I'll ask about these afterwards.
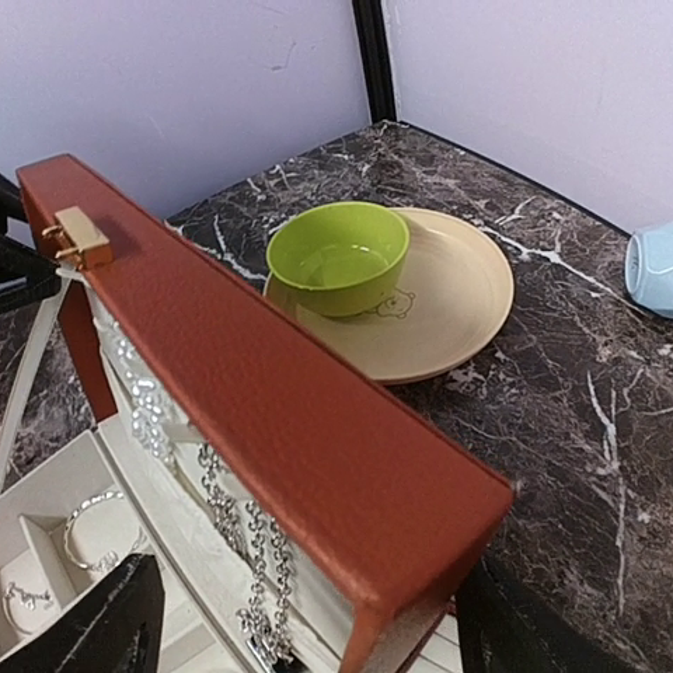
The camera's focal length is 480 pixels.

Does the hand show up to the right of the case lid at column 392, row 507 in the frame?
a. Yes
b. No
b. No
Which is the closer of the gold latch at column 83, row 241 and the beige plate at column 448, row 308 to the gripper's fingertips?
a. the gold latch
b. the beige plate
a. the gold latch
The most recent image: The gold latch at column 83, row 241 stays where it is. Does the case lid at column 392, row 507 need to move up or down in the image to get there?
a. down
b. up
b. up
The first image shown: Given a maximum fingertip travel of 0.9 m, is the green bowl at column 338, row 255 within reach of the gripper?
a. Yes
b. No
a. Yes
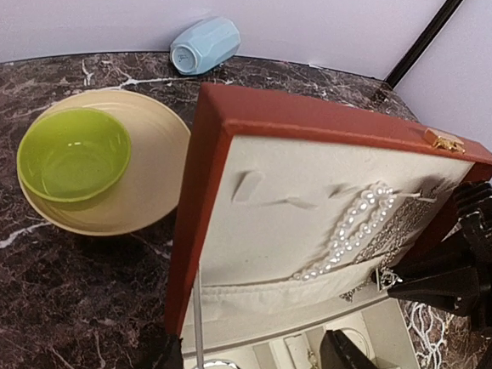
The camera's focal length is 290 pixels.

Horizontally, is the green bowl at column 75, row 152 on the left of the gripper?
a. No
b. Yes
b. Yes
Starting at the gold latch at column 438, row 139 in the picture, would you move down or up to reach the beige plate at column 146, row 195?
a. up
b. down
b. down
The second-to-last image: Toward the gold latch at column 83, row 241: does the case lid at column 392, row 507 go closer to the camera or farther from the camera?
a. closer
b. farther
b. farther
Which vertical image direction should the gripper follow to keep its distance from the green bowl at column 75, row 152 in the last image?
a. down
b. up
a. down
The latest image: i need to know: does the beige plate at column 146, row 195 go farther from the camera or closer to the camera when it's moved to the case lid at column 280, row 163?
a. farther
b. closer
b. closer
